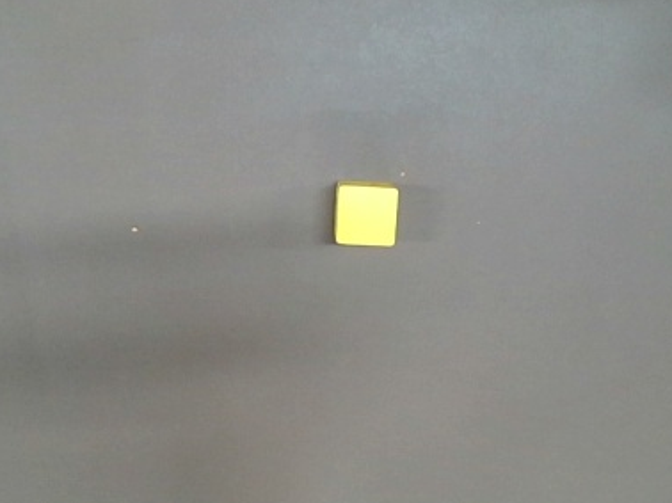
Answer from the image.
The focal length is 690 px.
Is the block at pixel column 365, row 217 further back in the scene than point column 139, row 498?
no
In this picture, how far from the camera is point column 470, row 244 (inches)?
25 inches
Point column 287, row 354: less than 60 inches from camera?
yes
Judge whether point column 525, row 103 lies more than 50 inches away from the camera.
no
